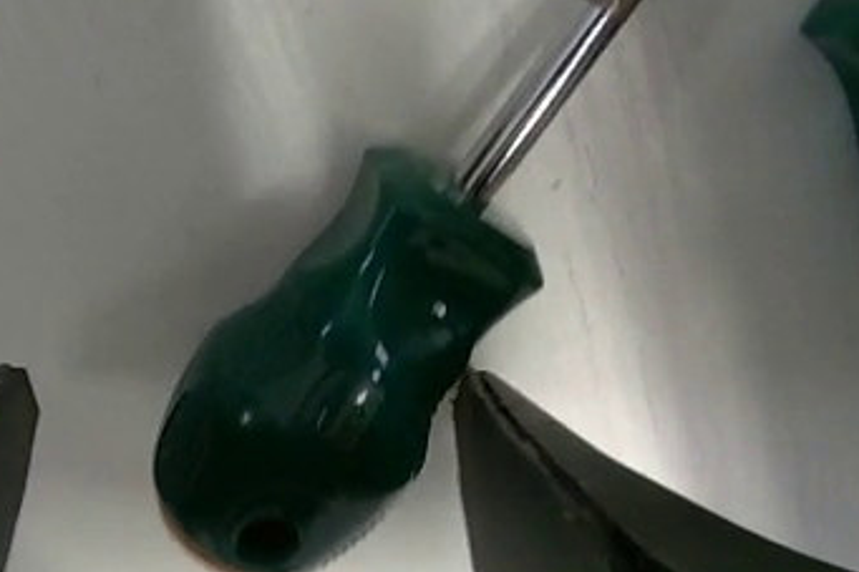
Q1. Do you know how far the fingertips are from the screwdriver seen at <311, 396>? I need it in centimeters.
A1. approximately 2.9 cm

